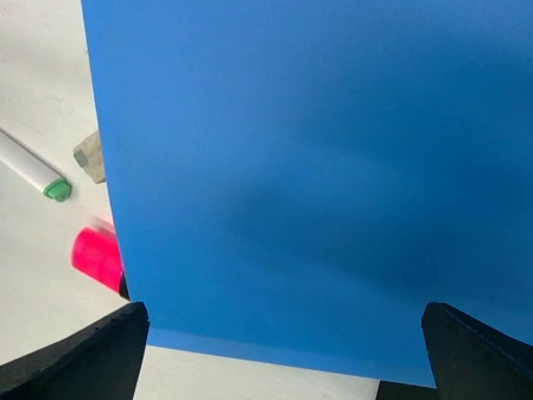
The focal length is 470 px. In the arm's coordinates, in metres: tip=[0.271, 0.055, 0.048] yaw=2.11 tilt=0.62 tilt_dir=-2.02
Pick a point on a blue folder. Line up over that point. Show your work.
Blue folder: pixel (379, 133)
Where the gripper would land: (326, 265)
Offset right in the picture ≈ 0.019 m
Offset up in the picture ≈ 0.053 m
Picture right, in the arm's axes = (cos(yaw), sin(yaw)) = (cos(2.11), sin(2.11)) = (-0.513, 0.858)
Picture up, in the arm's axes = (-sin(yaw), cos(yaw)) = (-0.858, -0.513)
Move = offset right × picture right + offset up × picture up = 0.019 × (-0.513, 0.858) + 0.053 × (-0.858, -0.513) = (-0.055, -0.011) m
Goal = tip + move = (0.271, 0.055) + (-0.055, -0.011) = (0.216, 0.044) m
Distance to move = √((-0.055)² + (-0.011)²) = 0.056 m
Already lined up (within 0.02 m)? 0.056 ≥ 0.02, so no
